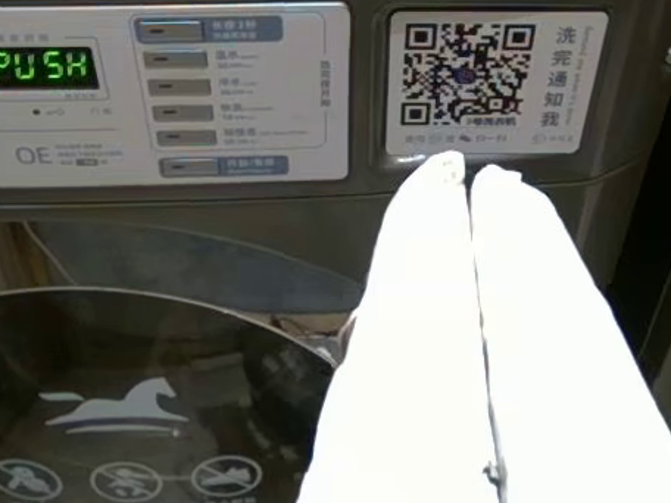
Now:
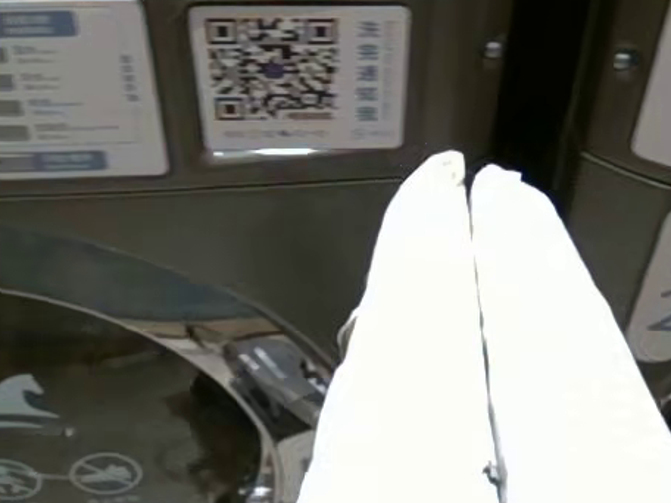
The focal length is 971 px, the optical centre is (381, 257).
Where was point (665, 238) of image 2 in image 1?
out of view
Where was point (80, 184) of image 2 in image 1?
[258, 189]
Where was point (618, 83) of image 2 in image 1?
out of view
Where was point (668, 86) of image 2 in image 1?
out of view
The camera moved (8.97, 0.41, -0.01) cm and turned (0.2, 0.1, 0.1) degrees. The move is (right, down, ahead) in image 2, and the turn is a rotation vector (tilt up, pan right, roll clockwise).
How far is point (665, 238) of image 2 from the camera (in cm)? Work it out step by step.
Match in image 1: out of view, so can't triangulate
Estimated depth ≈ 55.0 cm
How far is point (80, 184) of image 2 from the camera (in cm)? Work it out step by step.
Match in image 1: (258, 189)
Lens distortion: small
Without the rotation = (258, 189) rotated by (-0.2, -0.1, -0.1) degrees = (256, 193)
Disparity in x = 256 - 80 = 176 px
Pixels from centre = 256 - 381 = -125 px
Depth = (focal length * move right - pixels from centre * move ahead) / disparity = (971 * 8.97 - (-125) * (-0.01)) / 176 = (8709.87 - 1.25) / 176 = 8708.62 / 176 = 49.5 cm
